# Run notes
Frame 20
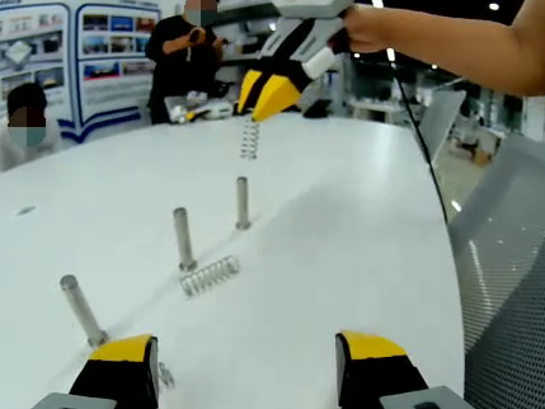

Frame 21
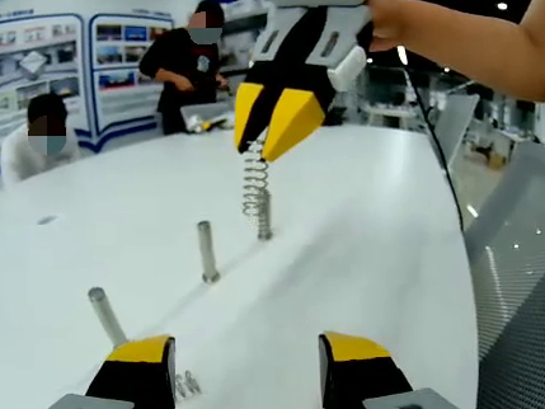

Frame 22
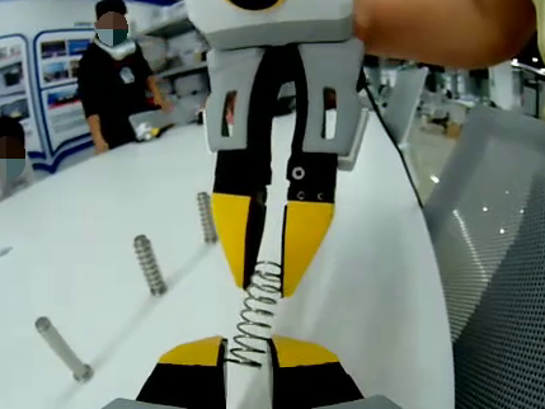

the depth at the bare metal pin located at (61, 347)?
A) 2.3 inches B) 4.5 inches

B)

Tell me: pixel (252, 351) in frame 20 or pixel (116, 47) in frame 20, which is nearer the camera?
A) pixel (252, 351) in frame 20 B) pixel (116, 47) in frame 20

A)

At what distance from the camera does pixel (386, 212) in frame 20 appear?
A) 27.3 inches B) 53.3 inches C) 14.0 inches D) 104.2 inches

C)

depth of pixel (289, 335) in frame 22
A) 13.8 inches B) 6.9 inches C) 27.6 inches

B)

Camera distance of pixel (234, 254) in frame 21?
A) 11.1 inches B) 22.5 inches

A)

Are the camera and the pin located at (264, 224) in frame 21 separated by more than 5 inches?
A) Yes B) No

A)

